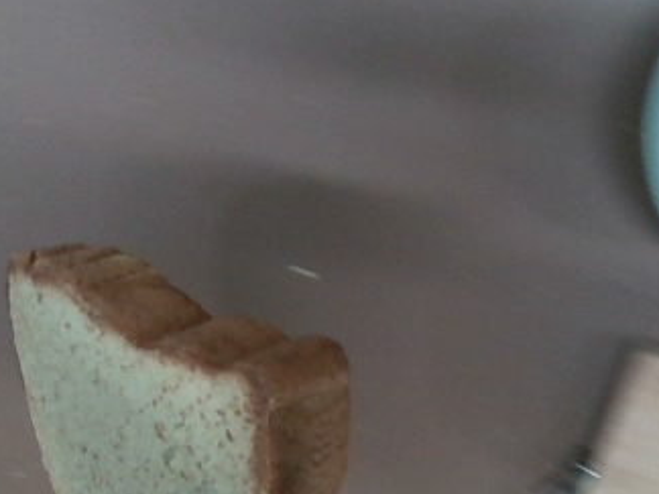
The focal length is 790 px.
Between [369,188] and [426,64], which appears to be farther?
[369,188]

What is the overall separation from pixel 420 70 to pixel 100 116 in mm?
162

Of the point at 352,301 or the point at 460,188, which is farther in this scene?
the point at 352,301

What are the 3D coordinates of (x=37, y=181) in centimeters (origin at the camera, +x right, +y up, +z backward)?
(-15.4, 3.4, -41.4)

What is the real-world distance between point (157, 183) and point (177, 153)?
20mm

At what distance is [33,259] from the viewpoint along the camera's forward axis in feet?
0.668

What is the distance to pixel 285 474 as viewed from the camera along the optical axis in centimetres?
14.6

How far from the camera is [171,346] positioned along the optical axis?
0.162 m

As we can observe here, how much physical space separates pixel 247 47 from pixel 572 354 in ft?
0.661

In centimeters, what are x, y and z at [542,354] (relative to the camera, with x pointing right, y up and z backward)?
(9.7, -4.9, -35.8)

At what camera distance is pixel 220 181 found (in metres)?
0.381

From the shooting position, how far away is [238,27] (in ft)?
1.168

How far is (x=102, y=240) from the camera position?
0.413m

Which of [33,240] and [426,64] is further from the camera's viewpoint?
[33,240]

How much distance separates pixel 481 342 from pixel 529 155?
3.53 inches

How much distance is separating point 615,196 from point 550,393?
0.096 m

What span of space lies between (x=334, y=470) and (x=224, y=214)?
0.240 m

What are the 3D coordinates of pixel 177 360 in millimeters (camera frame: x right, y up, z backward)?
(-30, -23, -157)

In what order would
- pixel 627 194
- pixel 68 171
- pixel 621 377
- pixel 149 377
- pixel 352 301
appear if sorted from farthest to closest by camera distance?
pixel 68 171, pixel 352 301, pixel 621 377, pixel 627 194, pixel 149 377

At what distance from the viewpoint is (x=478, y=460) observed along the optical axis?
1.256 feet

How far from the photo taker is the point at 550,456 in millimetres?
371

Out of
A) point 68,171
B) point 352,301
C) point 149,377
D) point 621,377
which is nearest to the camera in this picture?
point 149,377

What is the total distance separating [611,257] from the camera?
0.336 metres
